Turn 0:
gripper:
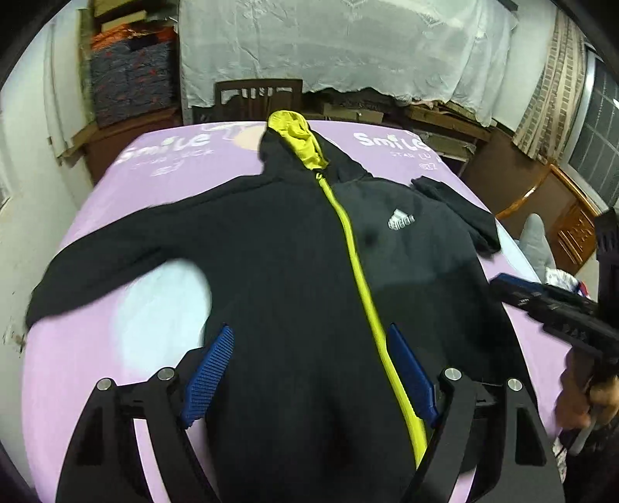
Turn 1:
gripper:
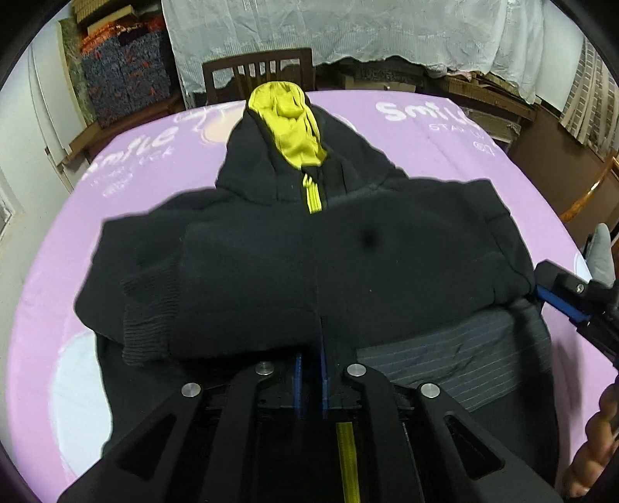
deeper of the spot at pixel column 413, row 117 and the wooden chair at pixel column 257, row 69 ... The wooden chair at pixel column 257, row 69
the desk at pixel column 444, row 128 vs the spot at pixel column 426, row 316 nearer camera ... The spot at pixel column 426, row 316
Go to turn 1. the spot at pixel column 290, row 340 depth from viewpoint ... 88 millimeters
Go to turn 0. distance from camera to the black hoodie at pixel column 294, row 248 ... 272 millimeters
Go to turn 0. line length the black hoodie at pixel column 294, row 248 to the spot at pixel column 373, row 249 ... 96 millimeters
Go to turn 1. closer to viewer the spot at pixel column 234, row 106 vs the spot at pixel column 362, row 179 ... The spot at pixel column 362, row 179
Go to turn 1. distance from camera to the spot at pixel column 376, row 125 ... 334 millimeters
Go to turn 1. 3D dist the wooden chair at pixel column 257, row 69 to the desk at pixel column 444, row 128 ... 611 millimeters
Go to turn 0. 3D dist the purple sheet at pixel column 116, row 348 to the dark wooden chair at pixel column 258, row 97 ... 980 millimeters
